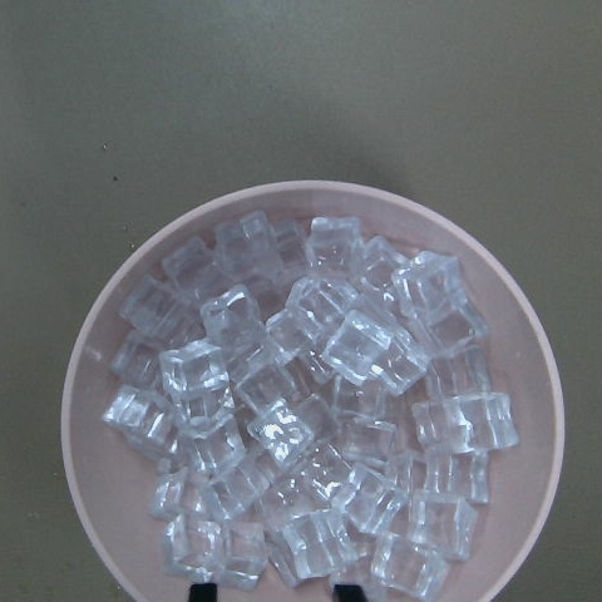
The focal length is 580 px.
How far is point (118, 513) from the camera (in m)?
0.258
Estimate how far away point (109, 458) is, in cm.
26.4
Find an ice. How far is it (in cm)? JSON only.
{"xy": [440, 517], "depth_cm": 25.8}
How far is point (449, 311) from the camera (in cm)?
25.1
